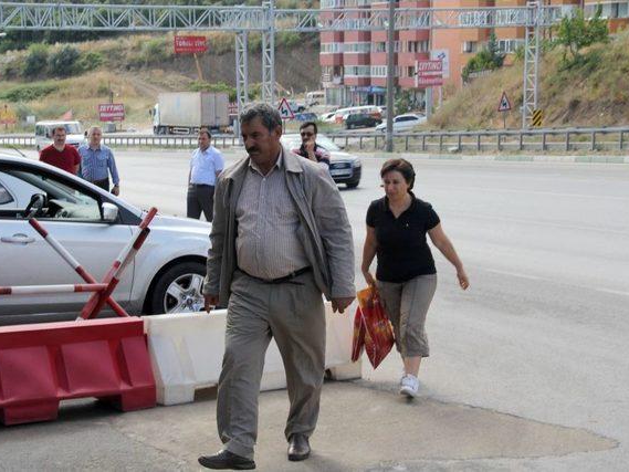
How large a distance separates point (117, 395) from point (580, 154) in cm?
3301

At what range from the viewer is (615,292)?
11.5 metres

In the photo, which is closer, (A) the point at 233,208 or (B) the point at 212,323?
(A) the point at 233,208

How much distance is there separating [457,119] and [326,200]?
190ft

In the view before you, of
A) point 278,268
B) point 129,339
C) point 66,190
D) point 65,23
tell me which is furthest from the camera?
point 65,23

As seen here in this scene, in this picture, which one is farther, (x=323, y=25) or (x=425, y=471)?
(x=323, y=25)

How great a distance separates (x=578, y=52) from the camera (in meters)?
59.1

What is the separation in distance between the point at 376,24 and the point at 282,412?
5545 cm

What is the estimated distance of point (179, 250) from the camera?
9232 mm

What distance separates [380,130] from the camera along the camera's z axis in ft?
236

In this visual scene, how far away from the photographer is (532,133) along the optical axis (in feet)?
137

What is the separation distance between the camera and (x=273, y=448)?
20.6 ft

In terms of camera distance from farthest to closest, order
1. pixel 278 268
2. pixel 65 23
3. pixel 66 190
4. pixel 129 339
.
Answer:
pixel 65 23 → pixel 66 190 → pixel 129 339 → pixel 278 268

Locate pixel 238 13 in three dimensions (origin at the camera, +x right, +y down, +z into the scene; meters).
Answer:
(-3.94, -11.47, 58.12)

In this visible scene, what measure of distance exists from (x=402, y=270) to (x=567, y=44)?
54.0m

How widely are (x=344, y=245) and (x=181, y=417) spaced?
1827mm

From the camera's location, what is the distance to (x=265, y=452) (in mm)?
6170

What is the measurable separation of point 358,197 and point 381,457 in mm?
19488

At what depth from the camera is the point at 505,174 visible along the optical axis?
30925 millimetres

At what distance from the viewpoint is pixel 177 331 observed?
7.20 m

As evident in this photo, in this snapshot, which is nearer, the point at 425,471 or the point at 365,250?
the point at 425,471

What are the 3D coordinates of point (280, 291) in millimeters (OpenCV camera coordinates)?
(-173, 279, 5690)

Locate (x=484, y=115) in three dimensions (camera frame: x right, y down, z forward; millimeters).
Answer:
(9195, -6509, 60932)
